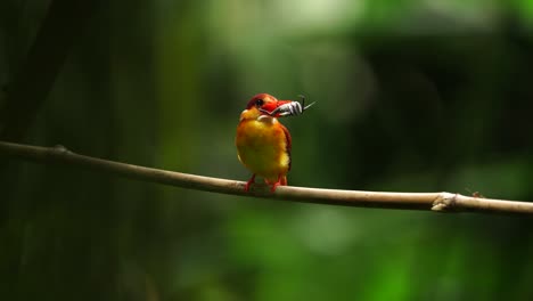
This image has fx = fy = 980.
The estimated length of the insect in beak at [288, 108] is 3.0 cm.
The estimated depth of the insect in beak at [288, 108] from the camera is 55.4 cm.
